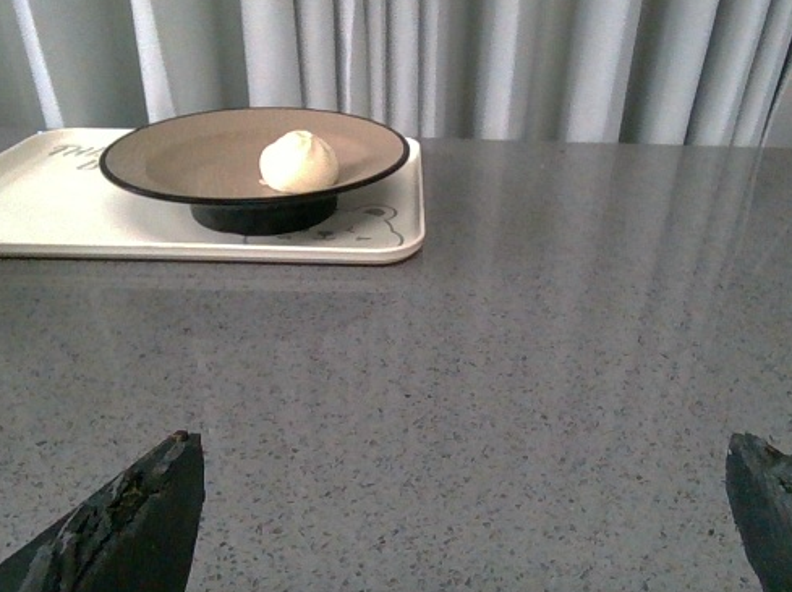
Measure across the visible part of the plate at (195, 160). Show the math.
True span ~ 19.9 cm
Opposite edges: (101, 171), (394, 171)
Span in the image = 394 - 101 = 293 px
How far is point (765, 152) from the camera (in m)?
0.685
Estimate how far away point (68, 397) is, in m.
0.310
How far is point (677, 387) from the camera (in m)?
0.324
